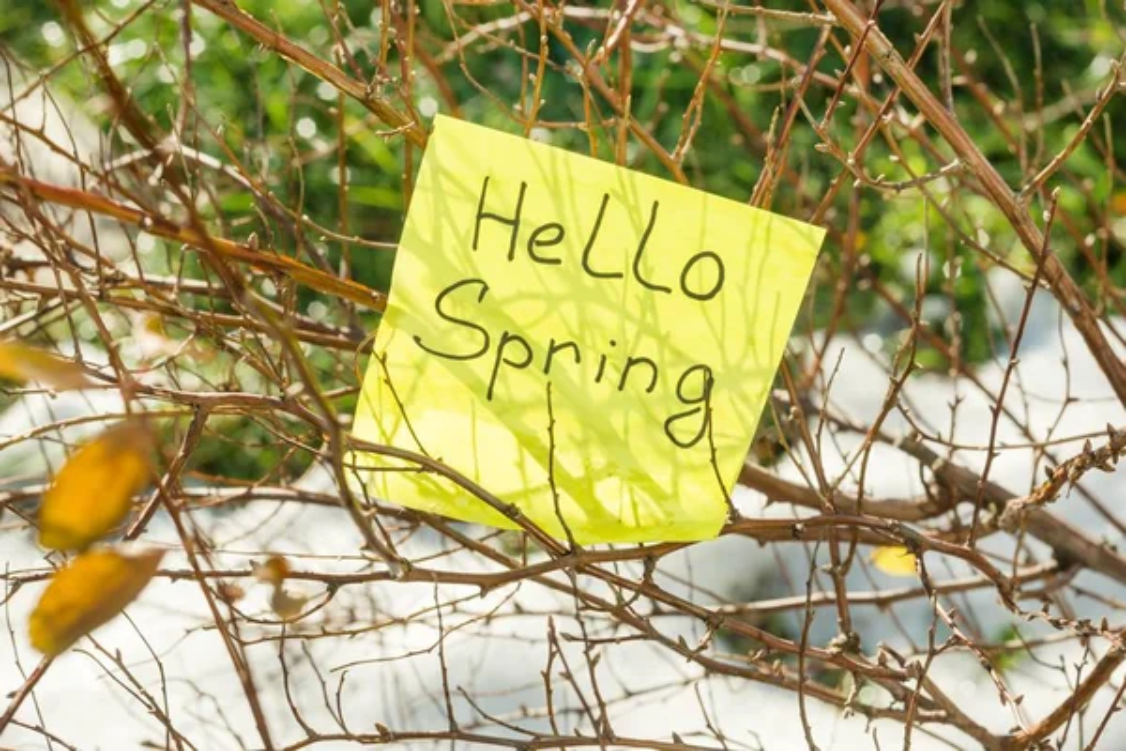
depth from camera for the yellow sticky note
Maybe 40.5 centimetres.
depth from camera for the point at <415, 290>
Maybe 40.7 centimetres.
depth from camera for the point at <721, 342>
Maybe 40.6 centimetres.
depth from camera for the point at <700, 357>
Maybe 40.6 centimetres.
